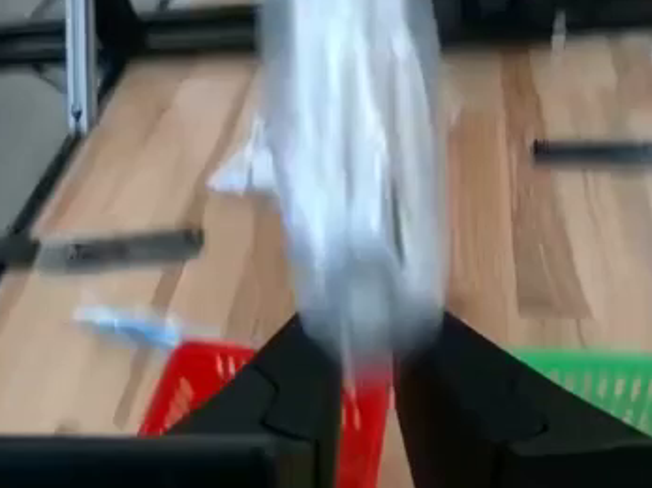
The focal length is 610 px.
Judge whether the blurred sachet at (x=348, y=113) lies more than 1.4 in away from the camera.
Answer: Yes.
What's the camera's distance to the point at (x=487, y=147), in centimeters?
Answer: 45.5 cm.
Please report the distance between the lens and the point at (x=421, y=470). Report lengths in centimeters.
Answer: 8.8 cm.
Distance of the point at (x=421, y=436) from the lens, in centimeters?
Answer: 8.7 cm.
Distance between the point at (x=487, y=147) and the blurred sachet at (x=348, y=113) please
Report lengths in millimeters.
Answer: 393 mm.
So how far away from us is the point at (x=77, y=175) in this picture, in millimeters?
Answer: 510 mm.
